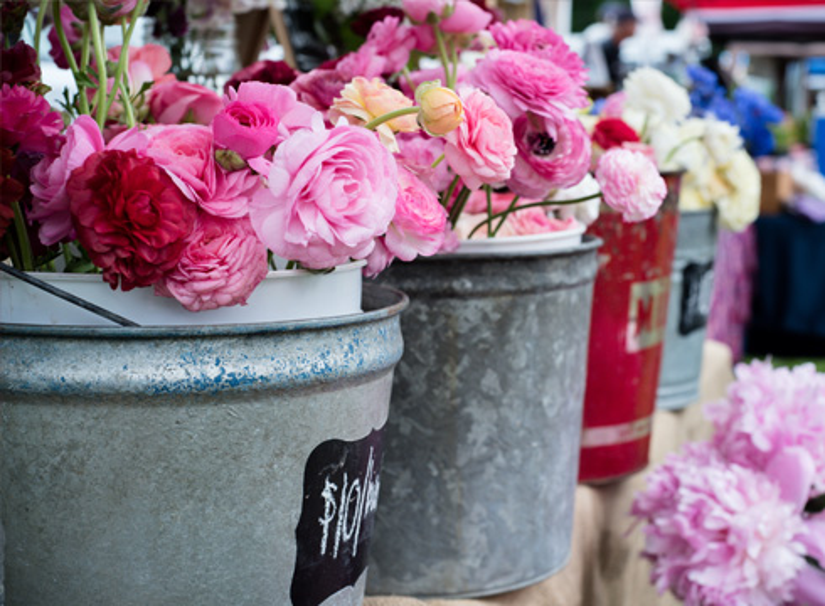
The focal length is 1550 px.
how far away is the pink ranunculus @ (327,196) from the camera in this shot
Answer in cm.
approx. 88 cm
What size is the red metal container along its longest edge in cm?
approx. 30 cm
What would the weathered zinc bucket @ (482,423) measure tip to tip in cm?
approx. 26 cm
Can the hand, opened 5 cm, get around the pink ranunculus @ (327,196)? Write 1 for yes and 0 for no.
0
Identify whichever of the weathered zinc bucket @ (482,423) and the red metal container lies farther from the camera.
the red metal container
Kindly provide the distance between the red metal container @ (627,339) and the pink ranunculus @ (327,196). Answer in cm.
approx. 63 cm
